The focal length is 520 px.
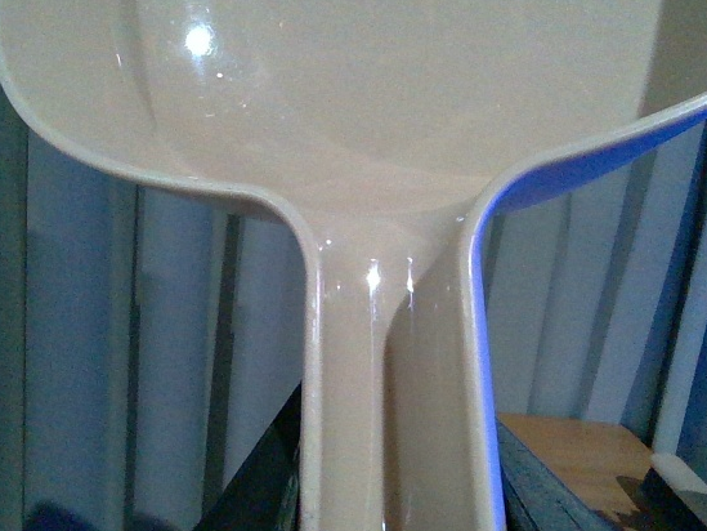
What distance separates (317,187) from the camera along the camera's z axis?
0.531 ft

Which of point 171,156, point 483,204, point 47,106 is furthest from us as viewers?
point 171,156

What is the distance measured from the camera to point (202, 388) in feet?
2.36

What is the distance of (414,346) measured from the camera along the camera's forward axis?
0.09 metres

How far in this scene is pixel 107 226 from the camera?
0.68 meters

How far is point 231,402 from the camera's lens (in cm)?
71.4

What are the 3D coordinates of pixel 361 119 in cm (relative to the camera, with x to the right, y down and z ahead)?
(0.2, -4.9, 17.4)

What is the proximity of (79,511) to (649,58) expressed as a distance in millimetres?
864

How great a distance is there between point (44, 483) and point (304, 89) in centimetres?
77.5

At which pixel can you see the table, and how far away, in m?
[573,456], 0.700 m

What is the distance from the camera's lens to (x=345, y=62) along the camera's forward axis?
0.590ft

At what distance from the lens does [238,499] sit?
6.7 cm

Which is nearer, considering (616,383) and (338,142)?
(338,142)

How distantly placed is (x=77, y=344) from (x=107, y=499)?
0.25m

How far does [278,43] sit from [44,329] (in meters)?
0.63

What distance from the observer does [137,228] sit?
0.68m

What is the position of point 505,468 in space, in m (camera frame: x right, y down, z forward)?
(0.023, 0.030, 0.076)

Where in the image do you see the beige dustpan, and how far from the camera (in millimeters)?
(398, 89), 174 millimeters

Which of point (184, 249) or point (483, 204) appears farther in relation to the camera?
point (184, 249)
